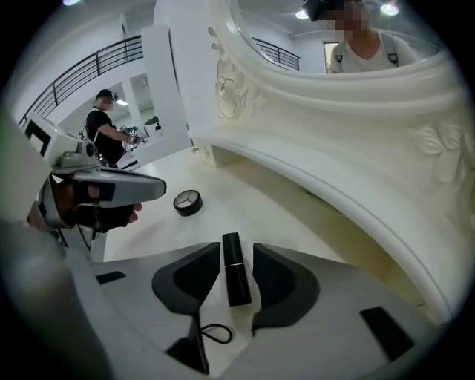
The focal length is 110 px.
[request] Is the compact small enough across to fit a 0.1 m opening?
A: Yes B: No
[reply] A: Yes
